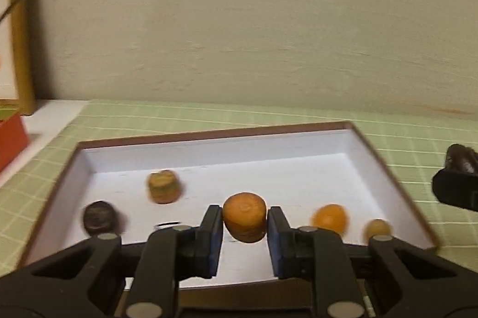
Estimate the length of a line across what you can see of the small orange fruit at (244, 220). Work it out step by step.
Real size ≈ 2.2 cm
Opposite edges: (244, 192), (244, 242)
Size in pixels = 242 − 192 = 50 px
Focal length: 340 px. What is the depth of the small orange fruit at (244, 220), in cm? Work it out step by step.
Distance from the camera = focal length × real size ÷ size in pixels = 340 × 2.2 ÷ 50 = 15.0 cm
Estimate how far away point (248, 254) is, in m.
0.282
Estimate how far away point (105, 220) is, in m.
0.290
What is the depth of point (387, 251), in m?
0.086
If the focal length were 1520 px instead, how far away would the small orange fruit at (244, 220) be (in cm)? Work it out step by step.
Distance from the camera = focal length × real size ÷ size in pixels = 1520 × 2.2 ÷ 50 = 66.9 cm
